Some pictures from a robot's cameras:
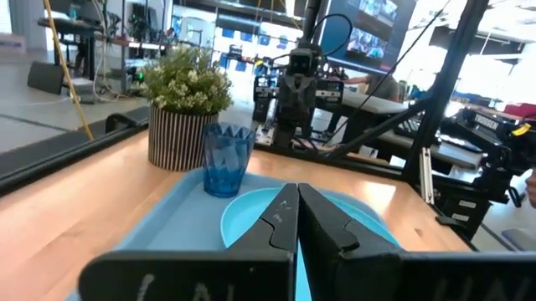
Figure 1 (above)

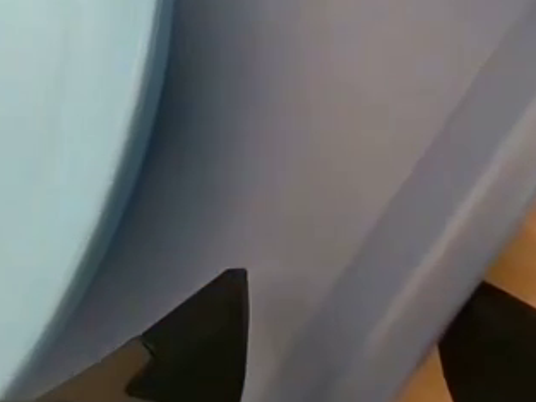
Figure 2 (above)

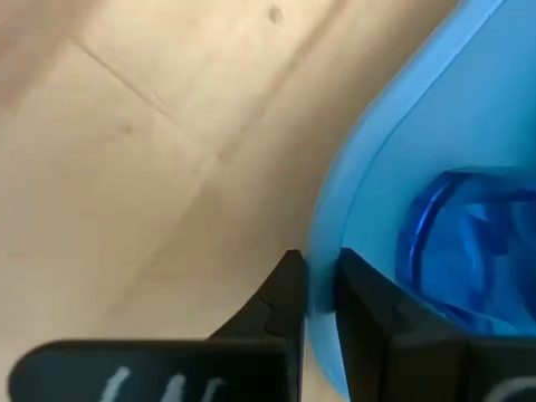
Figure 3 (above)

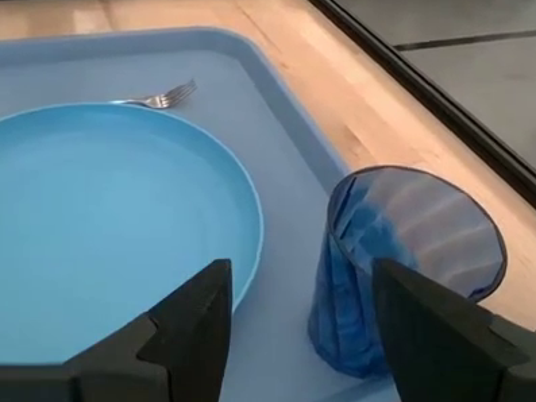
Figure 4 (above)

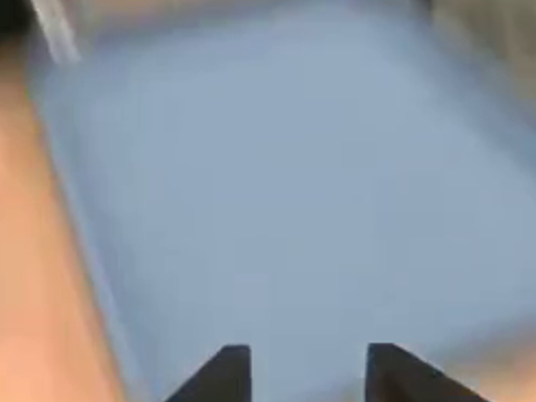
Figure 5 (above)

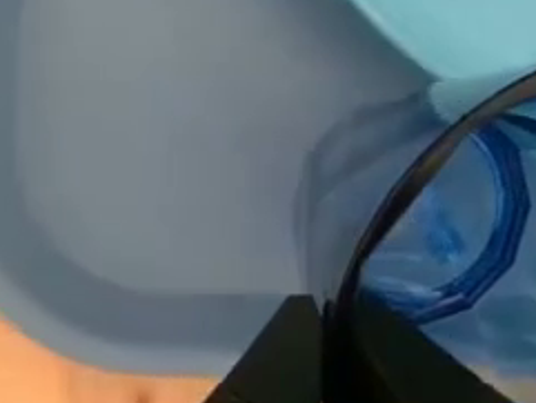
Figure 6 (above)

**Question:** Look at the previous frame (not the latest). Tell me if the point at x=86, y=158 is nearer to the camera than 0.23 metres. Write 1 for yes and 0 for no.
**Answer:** 0

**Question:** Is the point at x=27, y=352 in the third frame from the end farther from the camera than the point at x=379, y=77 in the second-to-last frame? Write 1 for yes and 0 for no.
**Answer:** 0

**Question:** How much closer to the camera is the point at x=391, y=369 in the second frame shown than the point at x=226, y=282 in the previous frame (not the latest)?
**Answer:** 0.317 metres

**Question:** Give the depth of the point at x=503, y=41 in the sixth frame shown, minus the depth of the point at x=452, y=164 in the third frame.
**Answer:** 0.095 metres

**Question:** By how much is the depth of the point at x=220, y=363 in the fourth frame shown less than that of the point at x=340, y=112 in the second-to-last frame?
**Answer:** 0.451 metres

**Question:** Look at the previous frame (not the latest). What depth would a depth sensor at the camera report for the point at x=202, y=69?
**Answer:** about 0.577 metres

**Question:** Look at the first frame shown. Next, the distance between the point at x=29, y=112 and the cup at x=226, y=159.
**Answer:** about 3.642 metres

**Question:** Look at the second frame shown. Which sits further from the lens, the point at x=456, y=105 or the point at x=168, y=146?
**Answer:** the point at x=168, y=146

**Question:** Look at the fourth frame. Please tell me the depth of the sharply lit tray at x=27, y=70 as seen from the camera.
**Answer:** about 0.440 metres

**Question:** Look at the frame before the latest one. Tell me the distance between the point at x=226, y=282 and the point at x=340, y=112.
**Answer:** about 0.181 metres

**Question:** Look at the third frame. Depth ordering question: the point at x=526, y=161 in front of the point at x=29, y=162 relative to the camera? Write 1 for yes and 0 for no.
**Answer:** 0

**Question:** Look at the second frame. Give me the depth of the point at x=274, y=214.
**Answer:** about 0.125 metres

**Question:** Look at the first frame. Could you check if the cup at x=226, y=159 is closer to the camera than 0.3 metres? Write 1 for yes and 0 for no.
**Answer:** 0

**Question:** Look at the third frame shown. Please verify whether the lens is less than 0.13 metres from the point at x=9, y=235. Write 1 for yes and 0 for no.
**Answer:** 1

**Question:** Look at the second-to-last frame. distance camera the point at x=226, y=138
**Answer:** about 0.520 metres

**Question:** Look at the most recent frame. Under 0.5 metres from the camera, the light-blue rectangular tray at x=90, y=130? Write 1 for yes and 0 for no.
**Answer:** 1

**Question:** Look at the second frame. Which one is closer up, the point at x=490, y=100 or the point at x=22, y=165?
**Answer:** the point at x=490, y=100

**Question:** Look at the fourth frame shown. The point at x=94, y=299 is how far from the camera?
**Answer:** about 0.281 metres

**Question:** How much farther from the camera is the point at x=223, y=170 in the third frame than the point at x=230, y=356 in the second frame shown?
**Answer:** 0.022 metres

